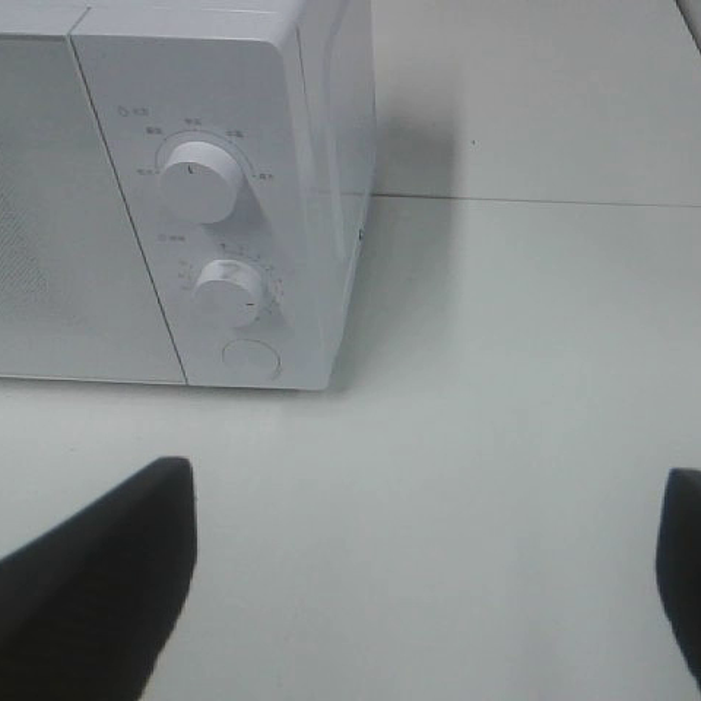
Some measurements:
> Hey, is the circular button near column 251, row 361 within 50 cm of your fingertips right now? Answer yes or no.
yes
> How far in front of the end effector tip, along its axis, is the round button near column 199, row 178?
0.255 m
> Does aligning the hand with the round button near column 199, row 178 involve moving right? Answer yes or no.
no
